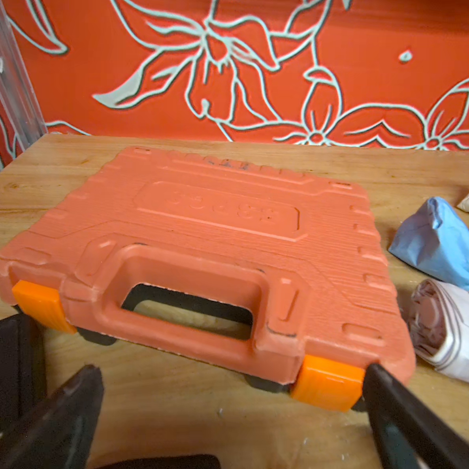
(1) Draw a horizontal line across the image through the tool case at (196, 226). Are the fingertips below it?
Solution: Yes
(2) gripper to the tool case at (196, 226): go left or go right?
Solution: Left
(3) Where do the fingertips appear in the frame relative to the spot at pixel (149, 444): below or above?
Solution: Above
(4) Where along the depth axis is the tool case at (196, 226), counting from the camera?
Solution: 20.5 cm
